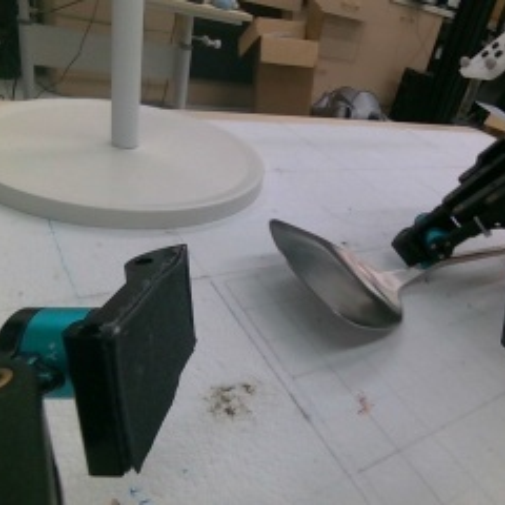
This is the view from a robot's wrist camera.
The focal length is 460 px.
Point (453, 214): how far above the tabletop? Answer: Measured up from the tabletop, point (453, 214) is at 1.8 in.
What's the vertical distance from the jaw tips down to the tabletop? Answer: To bring its tips level with the tabletop, the hand must descend 3.4 in.
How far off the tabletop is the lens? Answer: The camera is 5.8 in above the tabletop.
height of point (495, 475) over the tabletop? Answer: Relative to the tabletop, the height of point (495, 475) is 0.0 in.
